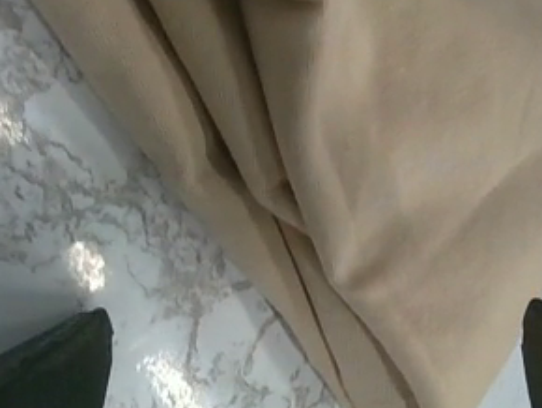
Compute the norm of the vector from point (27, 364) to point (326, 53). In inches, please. 2.8 inches
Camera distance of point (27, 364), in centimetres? 11.3 centimetres
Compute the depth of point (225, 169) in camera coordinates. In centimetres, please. 15.4 centimetres
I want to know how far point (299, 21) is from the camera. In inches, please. 5.0 inches
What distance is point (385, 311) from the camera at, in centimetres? 16.9 centimetres
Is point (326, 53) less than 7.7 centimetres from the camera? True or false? false
